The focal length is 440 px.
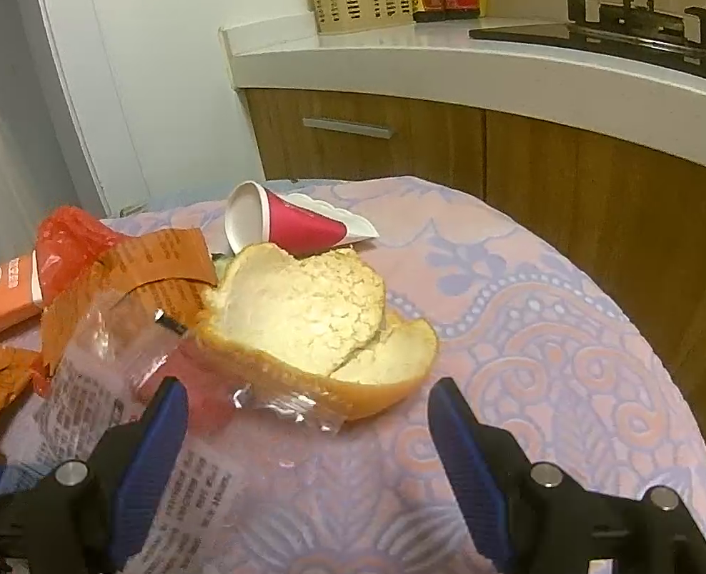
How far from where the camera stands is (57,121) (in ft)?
1.93

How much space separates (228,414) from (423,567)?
0.11 meters

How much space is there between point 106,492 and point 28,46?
89.2 centimetres

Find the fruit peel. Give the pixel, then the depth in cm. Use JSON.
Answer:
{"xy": [314, 328], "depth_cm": 18.3}

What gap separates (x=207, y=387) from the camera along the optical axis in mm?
175

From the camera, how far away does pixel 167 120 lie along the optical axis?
539mm

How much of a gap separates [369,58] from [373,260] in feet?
0.80

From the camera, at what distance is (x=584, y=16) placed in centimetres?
46.6

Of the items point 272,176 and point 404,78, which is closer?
point 404,78

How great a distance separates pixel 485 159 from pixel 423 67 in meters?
0.10

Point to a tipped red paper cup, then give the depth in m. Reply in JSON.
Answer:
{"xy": [286, 228], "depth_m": 0.253}

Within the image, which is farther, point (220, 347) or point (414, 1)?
point (414, 1)

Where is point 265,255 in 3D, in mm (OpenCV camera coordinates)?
(-41, -15, 201)

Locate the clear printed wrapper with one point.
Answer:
(197, 506)

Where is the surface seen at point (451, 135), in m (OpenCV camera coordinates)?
(0.097, -0.144, 0.397)

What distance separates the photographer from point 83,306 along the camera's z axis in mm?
168

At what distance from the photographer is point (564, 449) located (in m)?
0.16

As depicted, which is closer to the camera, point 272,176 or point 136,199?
point 136,199

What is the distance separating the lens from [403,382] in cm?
16.7

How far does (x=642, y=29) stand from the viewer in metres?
0.38
